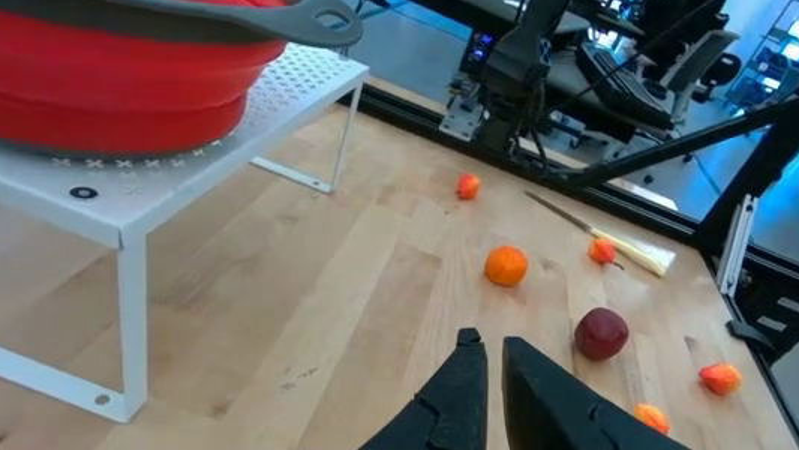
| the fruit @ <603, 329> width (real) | 46 mm |
